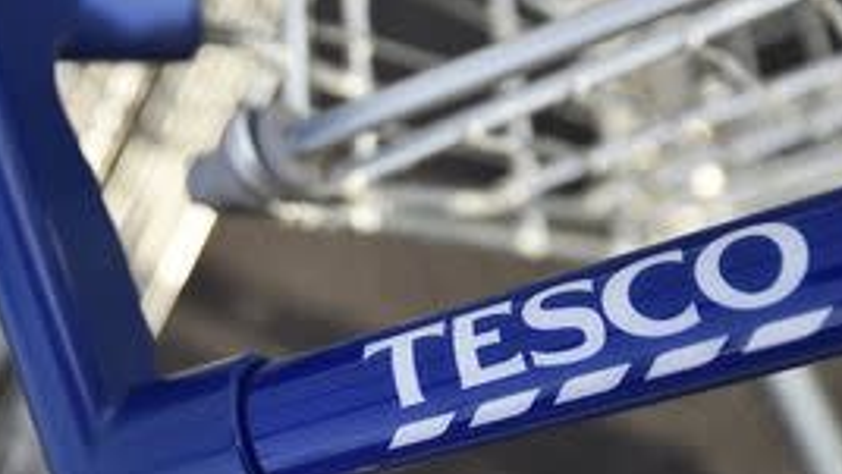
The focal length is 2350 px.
[INFO] sensor-to-blue plastic joint distance (centimeters): 46
[INFO] farther from camera (point (36,315) vs point (661,359)): point (36,315)
[INFO] range to the tesco logo near (601,309) (centimeters): 40
